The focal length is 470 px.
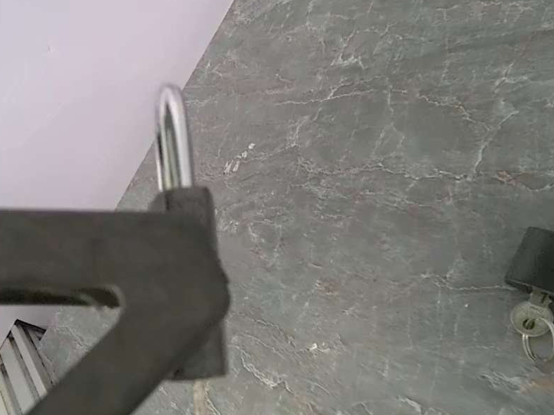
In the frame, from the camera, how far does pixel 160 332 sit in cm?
6.3

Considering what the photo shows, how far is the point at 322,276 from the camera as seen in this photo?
1.071 ft

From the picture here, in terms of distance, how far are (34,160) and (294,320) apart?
36.9 cm

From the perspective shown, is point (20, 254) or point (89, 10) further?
point (89, 10)

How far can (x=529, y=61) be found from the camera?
0.313 metres

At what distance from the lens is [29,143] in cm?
51.1

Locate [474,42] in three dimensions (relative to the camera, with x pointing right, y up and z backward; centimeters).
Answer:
(12.4, 9.8, -34.2)

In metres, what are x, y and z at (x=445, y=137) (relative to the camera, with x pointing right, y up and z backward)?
(0.102, 0.039, -0.322)

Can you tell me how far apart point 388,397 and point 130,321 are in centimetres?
23.5

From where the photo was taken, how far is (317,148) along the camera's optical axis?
38.3cm

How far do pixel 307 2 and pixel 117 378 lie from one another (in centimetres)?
46.3

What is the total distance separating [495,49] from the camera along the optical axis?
1.081 ft

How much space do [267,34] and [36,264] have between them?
46.8 centimetres

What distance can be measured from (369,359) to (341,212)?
0.329 ft

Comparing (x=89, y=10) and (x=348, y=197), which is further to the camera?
(x=89, y=10)

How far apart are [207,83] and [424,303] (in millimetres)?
343

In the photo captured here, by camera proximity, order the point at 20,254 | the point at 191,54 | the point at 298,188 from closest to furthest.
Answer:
1. the point at 20,254
2. the point at 298,188
3. the point at 191,54

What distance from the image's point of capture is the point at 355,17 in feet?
1.396

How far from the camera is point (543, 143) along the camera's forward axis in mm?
284

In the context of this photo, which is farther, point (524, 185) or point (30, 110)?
point (30, 110)

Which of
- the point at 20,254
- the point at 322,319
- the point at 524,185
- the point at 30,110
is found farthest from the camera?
the point at 30,110

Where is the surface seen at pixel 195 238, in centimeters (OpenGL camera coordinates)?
(-1.2, -0.4, -6.8)

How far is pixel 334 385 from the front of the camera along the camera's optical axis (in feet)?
0.938
